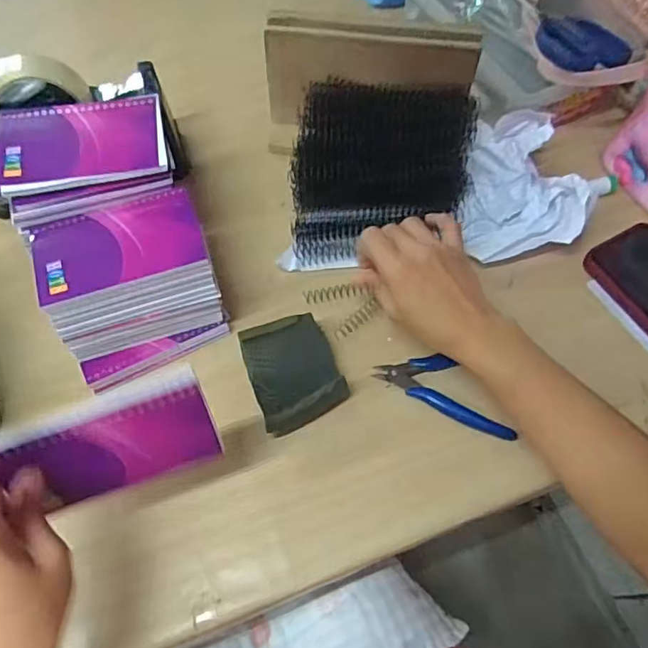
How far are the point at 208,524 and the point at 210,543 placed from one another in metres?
0.014

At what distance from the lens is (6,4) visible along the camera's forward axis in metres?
0.732

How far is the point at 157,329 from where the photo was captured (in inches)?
17.92

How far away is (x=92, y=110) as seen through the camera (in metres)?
0.449

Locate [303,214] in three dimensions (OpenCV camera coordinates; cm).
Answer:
(-2.2, -10.5, 54.7)

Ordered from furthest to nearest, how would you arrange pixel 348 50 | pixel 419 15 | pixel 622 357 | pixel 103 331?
pixel 419 15 → pixel 348 50 → pixel 622 357 → pixel 103 331

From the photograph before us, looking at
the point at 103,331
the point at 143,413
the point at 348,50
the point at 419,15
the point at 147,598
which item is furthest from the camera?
the point at 419,15

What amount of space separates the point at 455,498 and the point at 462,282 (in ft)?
0.553

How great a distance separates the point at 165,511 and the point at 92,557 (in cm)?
6.3

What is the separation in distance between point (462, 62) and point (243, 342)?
1.076 feet

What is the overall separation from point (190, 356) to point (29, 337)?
0.578 ft

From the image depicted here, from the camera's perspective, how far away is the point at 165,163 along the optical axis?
43.7cm

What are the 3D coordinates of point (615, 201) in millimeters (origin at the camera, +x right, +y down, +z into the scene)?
(291, -119, 574)

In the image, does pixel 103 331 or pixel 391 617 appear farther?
pixel 391 617

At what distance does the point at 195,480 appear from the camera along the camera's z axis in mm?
426

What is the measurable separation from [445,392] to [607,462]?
13.6cm

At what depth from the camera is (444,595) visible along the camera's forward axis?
4.048 ft

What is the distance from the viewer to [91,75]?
0.720 m

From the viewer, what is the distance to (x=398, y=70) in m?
0.546

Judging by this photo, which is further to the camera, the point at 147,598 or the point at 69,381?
the point at 69,381

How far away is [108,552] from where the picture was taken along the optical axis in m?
0.394

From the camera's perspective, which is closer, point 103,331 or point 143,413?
point 143,413

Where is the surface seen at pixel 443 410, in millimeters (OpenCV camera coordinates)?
(98, 74, 453)
